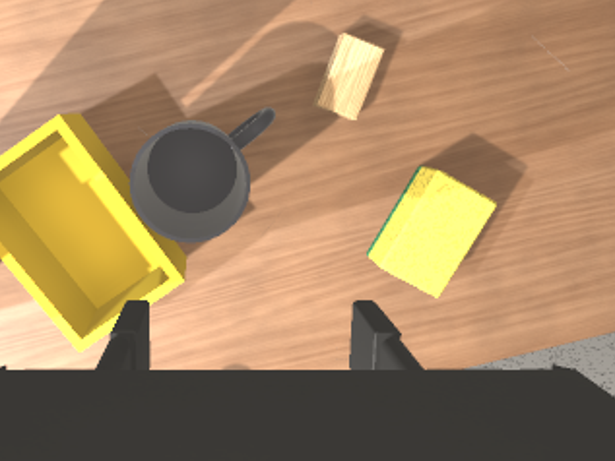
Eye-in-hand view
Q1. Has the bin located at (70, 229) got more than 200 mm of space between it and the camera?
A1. Yes

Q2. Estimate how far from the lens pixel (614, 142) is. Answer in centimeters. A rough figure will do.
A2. 49 cm.

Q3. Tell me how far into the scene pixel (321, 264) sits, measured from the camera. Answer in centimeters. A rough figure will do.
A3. Estimated at 46 cm.

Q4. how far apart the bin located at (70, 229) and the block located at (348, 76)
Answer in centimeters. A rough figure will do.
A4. roughly 25 cm

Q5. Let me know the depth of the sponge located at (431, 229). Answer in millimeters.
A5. 432 mm.

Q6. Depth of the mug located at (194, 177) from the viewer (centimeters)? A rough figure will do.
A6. The depth is 42 cm.

